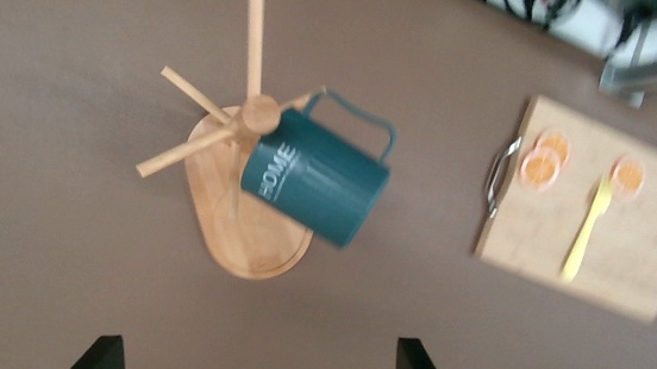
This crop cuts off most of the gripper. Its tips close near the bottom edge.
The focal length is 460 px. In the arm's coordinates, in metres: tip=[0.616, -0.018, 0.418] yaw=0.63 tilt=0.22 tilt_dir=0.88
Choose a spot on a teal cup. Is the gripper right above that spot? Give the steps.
Teal cup: pixel (302, 170)
Spot straight below the gripper: (212, 231)
Error right in the image ≈ 0.058 m
Error up in the image ≈ 0.071 m
Image right, in the arm's axes = (cos(yaw), sin(yaw)) = (cos(0.63), sin(0.63)) = (0.808, 0.589)
Image up, in the arm's axes = (-sin(yaw), cos(yaw)) = (-0.589, 0.808)
Move = error right × image right + error up × image up = 0.058 × (0.808, 0.589) + 0.071 × (-0.589, 0.808) = (0.005, 0.092) m
Target = tip + move = (0.616, -0.018) + (0.005, 0.092) = (0.621, 0.074) m
Length of the move = √(0.005² + 0.092²) = 0.092 m
Lined up (within 0.02 m)? 0.092 ≥ 0.02, so no
